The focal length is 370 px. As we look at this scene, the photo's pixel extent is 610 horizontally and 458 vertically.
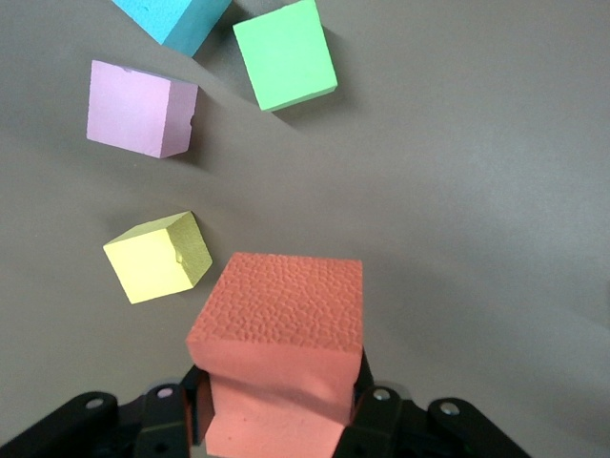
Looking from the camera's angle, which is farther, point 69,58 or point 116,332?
point 116,332

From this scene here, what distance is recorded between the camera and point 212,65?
1.062 feet

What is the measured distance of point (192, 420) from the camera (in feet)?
0.39

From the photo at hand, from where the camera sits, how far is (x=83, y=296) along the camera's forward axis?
15.92 inches

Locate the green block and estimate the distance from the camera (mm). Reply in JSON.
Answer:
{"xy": [285, 53], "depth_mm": 262}

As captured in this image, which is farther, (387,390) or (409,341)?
(409,341)

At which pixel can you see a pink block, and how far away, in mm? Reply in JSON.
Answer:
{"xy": [142, 108], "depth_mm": 281}

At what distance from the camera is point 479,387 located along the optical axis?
16.10 inches

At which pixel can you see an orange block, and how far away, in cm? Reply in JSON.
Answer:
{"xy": [282, 320], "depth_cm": 12.4}

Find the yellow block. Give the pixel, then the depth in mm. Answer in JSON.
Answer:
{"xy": [157, 257], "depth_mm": 319}

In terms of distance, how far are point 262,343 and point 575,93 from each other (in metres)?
0.35

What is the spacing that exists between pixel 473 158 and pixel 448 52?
0.09 m

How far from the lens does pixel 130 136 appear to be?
289mm

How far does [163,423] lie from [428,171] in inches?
12.03

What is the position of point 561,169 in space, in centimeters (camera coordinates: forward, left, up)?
(33.2, -23.0, 5.8)

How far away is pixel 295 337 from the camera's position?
0.12m

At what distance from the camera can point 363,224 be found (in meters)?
0.36

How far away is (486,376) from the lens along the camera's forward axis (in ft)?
1.32

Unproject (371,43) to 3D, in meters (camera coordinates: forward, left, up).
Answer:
(0.310, -0.053, 0.160)

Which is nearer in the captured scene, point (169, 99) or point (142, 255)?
point (169, 99)

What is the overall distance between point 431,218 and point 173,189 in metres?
0.25
